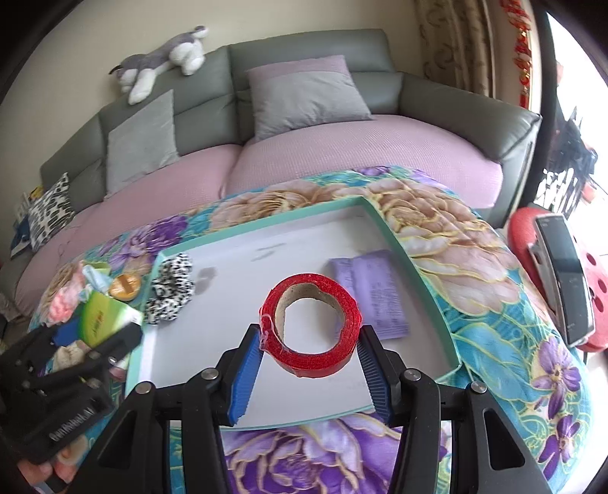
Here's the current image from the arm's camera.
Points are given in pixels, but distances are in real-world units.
distance pixel 232,243 and pixel 462,167
A rough figure will do. Write numbers in words.
fifty-eight centimetres
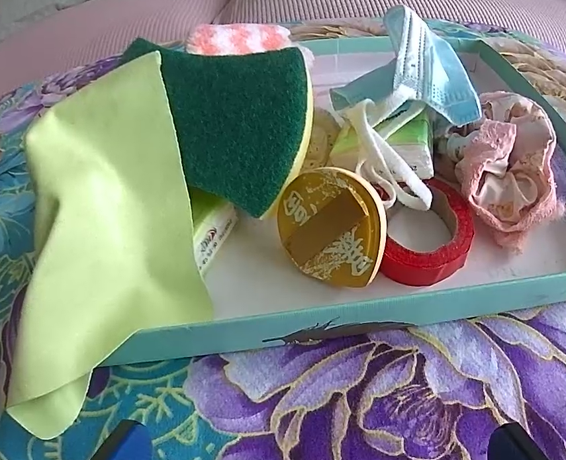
distance pixel 210,143 and pixel 389,341
A rough figure will do. Write numbers in words.
eleven centimetres
